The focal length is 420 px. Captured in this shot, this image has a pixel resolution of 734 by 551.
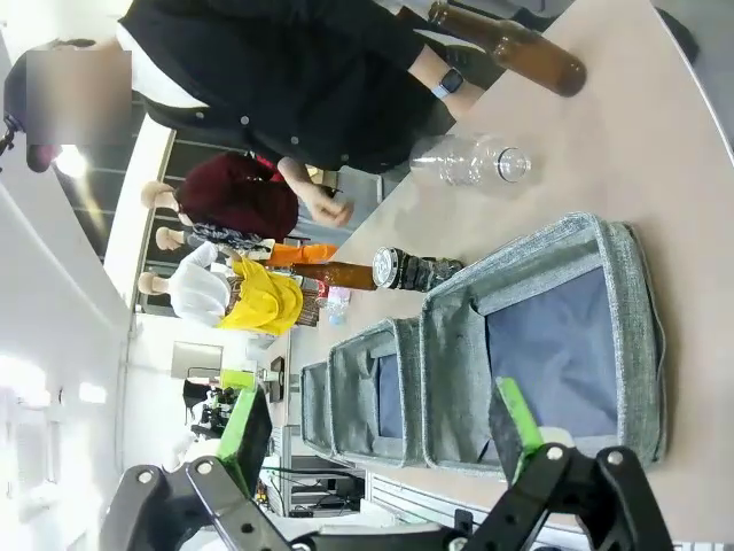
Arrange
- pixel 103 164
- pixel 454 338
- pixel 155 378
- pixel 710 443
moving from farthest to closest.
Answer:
pixel 155 378, pixel 103 164, pixel 454 338, pixel 710 443

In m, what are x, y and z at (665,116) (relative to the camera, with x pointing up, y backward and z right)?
(0.156, -0.295, 0.277)

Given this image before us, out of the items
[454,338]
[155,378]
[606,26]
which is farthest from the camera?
[155,378]

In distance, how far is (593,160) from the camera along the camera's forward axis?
1.259 ft

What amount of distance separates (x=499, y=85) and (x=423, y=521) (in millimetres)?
894

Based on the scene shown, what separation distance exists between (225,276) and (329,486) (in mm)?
1519

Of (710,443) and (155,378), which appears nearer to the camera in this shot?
(710,443)

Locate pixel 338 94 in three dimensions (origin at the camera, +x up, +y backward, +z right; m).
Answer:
(0.349, -0.716, -0.054)

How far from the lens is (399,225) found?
827 millimetres

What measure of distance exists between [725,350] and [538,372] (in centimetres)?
21.5

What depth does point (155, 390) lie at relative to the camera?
4775 mm

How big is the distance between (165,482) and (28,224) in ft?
10.566

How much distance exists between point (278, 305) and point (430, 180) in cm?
193.2

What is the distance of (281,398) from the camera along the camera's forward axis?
95.89 inches

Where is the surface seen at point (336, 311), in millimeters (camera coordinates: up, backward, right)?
(-71, -1069, -81)

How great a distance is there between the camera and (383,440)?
751 mm

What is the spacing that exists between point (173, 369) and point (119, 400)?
0.860 meters

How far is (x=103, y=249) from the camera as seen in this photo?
4465 millimetres

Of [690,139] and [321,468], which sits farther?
[321,468]

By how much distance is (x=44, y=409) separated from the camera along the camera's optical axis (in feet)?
8.060

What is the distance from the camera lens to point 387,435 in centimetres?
74.8

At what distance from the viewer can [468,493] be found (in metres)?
0.515

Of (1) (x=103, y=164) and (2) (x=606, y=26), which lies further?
(1) (x=103, y=164)
